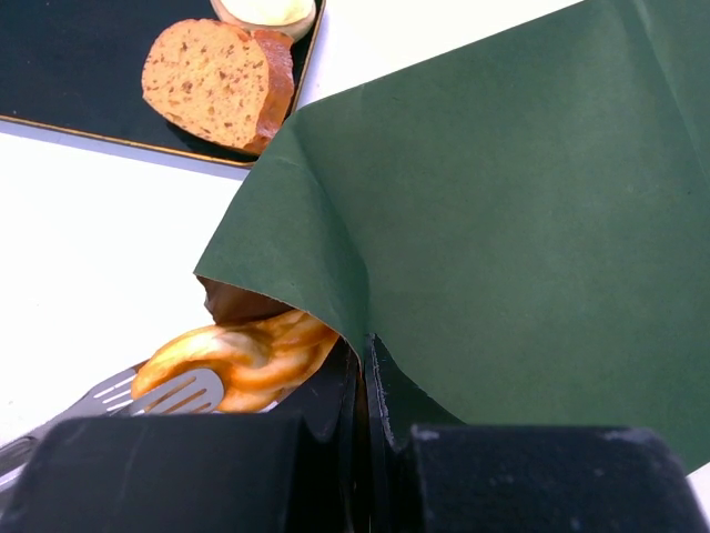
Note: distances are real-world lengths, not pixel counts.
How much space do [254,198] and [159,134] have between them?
260mm

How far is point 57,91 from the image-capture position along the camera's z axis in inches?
13.80

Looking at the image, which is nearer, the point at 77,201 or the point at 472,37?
the point at 77,201

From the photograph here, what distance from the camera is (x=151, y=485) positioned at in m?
0.03

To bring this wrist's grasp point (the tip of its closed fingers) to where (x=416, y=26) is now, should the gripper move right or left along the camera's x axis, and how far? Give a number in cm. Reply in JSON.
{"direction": "right", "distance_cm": 4.6}

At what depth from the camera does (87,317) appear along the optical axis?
0.32m

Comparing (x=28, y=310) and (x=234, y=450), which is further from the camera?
(x=28, y=310)

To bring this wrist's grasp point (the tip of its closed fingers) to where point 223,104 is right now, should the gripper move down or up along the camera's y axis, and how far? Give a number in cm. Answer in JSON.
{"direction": "up", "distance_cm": 13.7}

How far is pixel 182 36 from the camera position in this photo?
0.31m

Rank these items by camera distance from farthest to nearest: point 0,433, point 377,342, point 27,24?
point 27,24 → point 0,433 → point 377,342

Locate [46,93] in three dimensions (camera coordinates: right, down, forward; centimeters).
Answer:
(-25.8, -14.6, 35.0)

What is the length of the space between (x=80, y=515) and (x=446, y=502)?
0.03 metres

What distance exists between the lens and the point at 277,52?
301 millimetres

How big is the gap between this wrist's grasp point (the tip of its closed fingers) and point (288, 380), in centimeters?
6.8

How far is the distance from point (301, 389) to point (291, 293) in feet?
0.09

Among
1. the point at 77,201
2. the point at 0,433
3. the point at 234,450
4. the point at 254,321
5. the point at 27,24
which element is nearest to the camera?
the point at 234,450

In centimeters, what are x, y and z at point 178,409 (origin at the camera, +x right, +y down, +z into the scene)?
(-8.4, 6.1, 19.5)

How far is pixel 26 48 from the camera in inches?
14.14

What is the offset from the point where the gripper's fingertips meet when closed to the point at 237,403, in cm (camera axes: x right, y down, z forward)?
(-5.7, 4.2, 5.1)

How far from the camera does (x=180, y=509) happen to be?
0.03 m

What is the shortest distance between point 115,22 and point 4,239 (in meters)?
0.20

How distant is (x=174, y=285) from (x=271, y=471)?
31.8cm

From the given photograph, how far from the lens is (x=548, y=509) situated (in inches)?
1.19

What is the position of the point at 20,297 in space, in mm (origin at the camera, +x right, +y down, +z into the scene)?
(-255, 17, 320)

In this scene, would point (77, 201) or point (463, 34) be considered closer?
point (77, 201)

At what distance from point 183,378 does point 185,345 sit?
0.048 ft

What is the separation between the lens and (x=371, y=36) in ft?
1.21
